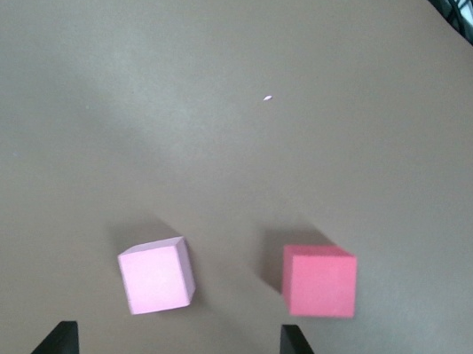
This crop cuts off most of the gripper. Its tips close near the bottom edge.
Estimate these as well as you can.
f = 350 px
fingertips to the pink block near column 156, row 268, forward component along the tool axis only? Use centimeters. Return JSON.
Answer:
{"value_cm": 18.1}
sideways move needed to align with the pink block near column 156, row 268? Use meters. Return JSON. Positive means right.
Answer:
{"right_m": -0.035}
